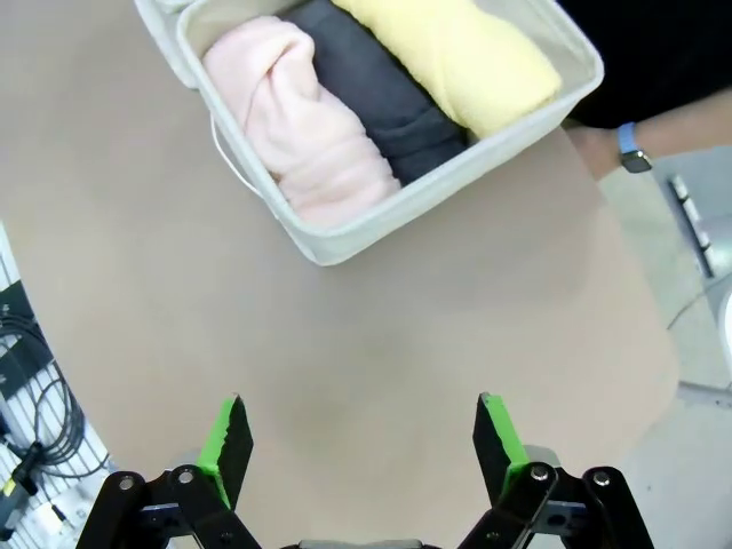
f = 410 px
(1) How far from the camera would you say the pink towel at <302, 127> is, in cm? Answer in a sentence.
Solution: The depth of the pink towel at <302, 127> is 28.4 centimetres.
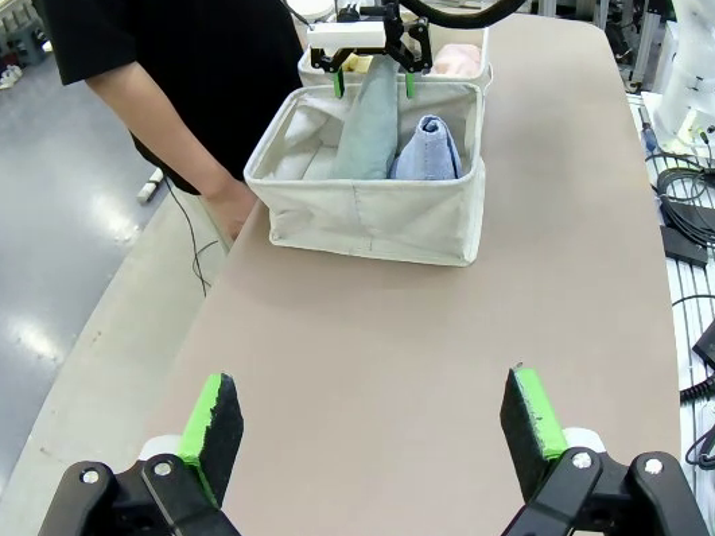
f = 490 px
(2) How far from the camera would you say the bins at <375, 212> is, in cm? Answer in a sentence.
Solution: The depth of the bins at <375, 212> is 55.9 centimetres.
